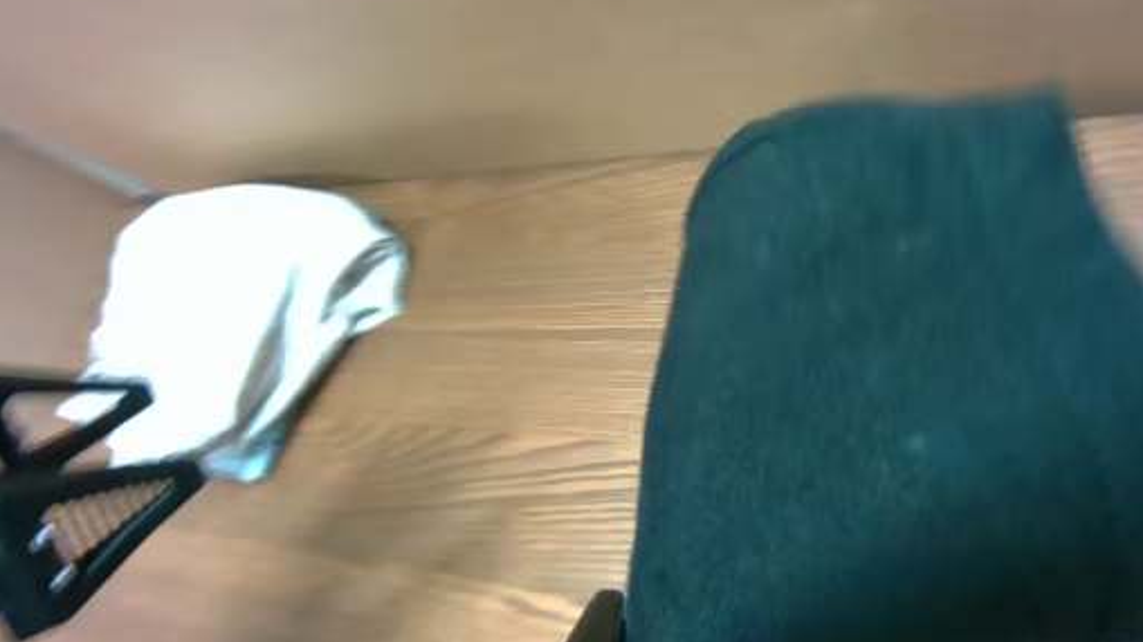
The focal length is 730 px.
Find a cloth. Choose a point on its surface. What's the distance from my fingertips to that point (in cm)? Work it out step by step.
Where the fingertips would meet: at (636, 632), depth ≈ 9.5 cm
Cloth: at (257, 268), depth ≈ 65.3 cm
Forward = object depth - fingertip depth = 65.3 - 9.5 = 55.8 cm
Right of the fingertips ≈ -34.3 cm
Down from the fingertips ≈ -12.2 cm
Distance = √(forward² + right² + down²) = √(55.8² + (-34.3)² + (-12.2)²) = 66.6 cm
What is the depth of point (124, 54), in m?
0.570
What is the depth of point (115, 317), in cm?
69.7
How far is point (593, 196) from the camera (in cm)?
65.2
